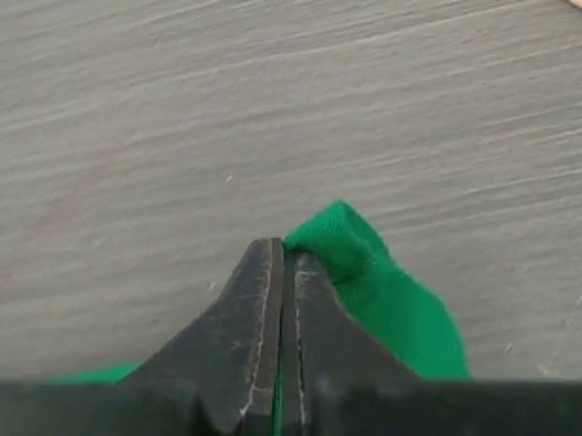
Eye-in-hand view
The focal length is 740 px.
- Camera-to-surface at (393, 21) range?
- About 0.392 meters
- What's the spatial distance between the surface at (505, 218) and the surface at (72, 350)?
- About 0.229 meters
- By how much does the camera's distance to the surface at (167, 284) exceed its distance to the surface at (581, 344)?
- About 0.058 meters
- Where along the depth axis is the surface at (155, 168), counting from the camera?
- About 0.405 meters
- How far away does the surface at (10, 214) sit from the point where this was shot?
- About 0.421 meters
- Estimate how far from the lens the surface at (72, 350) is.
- About 0.389 meters
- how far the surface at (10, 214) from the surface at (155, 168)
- About 0.091 meters
